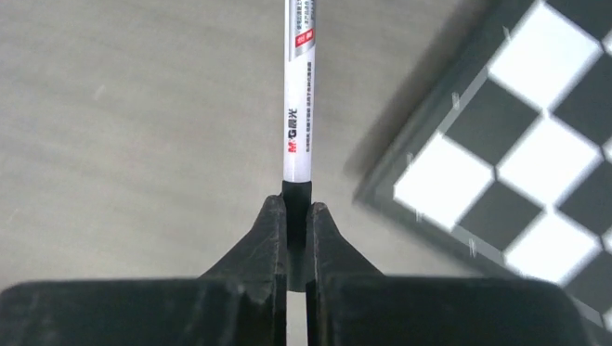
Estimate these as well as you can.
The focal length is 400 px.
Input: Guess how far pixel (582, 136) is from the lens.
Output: Around 7.3 in
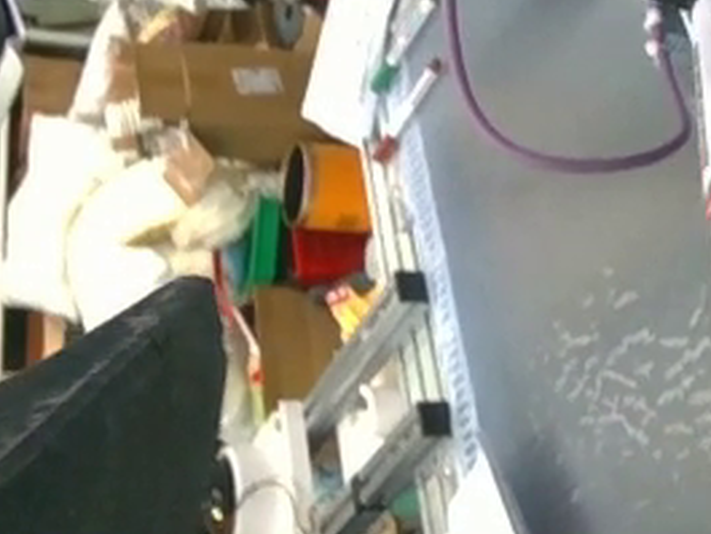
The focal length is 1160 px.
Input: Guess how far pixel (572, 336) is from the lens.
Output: Around 29.8 in
